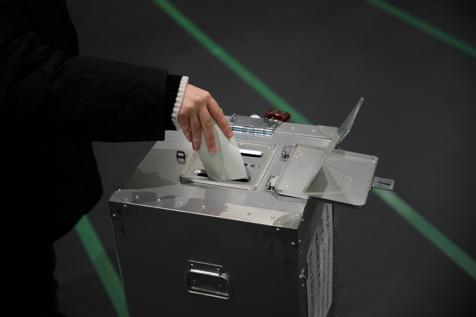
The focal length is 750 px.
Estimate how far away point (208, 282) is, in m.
1.44
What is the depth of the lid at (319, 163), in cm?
143.0
